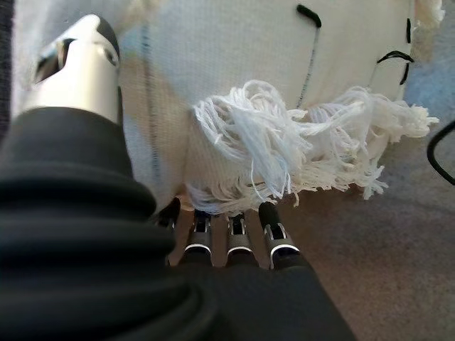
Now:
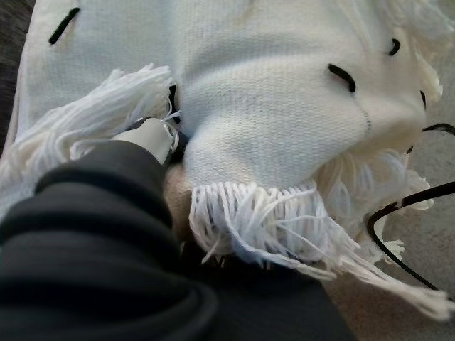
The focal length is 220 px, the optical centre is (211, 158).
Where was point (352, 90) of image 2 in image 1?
moved
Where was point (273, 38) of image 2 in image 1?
out of view
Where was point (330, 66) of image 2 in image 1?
moved
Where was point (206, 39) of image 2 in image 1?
out of view
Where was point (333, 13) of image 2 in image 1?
out of view
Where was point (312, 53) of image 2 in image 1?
out of view
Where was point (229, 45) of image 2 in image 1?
out of view
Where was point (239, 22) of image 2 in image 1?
out of view
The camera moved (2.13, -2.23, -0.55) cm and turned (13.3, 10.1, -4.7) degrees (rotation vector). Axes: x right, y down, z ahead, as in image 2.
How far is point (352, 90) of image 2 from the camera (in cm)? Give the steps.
In image 1: it moved, so can't triangulate
Estimated depth: about 10.1 cm
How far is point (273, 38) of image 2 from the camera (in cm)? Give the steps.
In image 1: out of view, so can't triangulate
Estimated depth: about 9.8 cm
